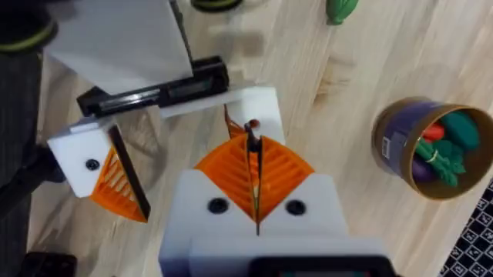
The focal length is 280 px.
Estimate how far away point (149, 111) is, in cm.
38.6
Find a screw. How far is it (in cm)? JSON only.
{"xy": [295, 206], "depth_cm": 14.5}
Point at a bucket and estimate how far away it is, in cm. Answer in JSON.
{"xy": [408, 116], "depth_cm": 40.2}
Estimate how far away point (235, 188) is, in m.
0.160
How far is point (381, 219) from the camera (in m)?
0.526
